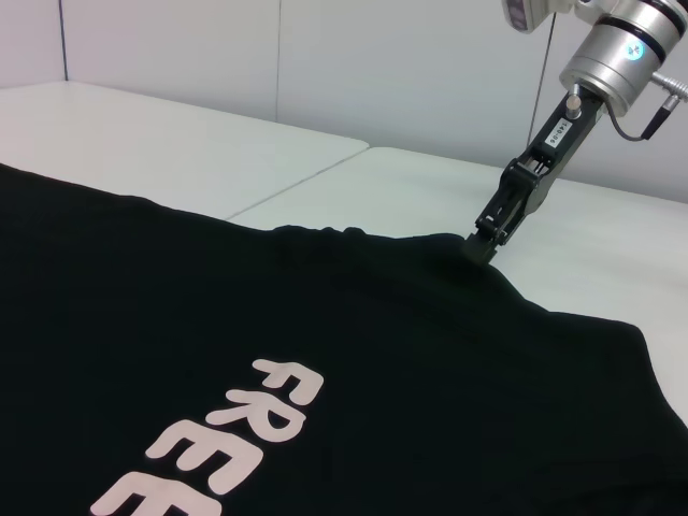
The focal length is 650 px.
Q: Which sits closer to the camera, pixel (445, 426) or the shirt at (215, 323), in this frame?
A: pixel (445, 426)
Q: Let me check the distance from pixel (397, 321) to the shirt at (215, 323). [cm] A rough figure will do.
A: 12
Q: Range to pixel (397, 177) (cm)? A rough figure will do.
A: 76
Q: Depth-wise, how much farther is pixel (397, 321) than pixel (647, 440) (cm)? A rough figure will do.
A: 10
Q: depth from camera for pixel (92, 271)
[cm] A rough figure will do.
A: 48
